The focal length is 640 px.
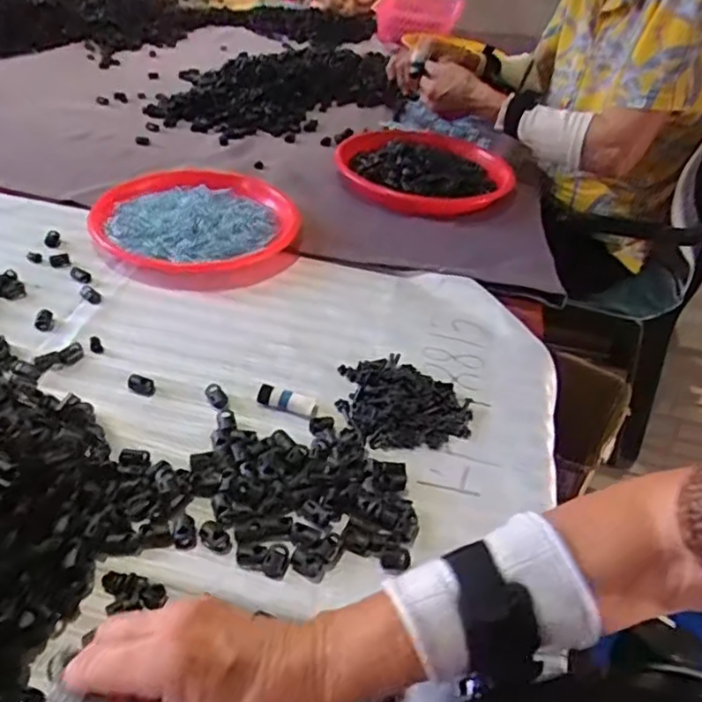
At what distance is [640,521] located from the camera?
302 mm

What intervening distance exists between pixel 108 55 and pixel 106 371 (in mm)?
804

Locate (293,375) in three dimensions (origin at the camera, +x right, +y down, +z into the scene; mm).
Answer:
(-50, 21, 552)

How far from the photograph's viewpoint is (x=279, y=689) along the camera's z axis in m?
0.29

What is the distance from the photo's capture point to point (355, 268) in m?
0.68

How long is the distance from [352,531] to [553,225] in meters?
0.53

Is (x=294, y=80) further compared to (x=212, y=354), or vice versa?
(x=294, y=80)

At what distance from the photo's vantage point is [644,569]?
30.2 cm

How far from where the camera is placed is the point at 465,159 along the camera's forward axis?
2.667ft

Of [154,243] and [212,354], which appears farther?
[154,243]

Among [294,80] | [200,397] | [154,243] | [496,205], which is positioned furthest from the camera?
[294,80]

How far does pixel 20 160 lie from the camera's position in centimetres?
82.9

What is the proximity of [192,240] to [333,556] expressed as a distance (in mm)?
391

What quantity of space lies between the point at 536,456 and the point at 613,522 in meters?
0.19

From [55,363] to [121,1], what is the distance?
97.6 cm

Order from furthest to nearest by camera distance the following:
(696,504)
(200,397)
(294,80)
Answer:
1. (294,80)
2. (200,397)
3. (696,504)

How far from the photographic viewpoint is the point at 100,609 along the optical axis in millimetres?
381

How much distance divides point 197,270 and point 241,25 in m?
0.80

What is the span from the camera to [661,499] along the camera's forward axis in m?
0.30

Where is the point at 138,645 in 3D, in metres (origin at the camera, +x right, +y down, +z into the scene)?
(-0.096, 0.132, 0.286)

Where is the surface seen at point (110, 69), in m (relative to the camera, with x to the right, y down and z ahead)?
(-0.399, -0.468, 1.058)

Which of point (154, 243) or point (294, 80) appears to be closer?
point (154, 243)

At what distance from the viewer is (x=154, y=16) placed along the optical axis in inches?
47.24
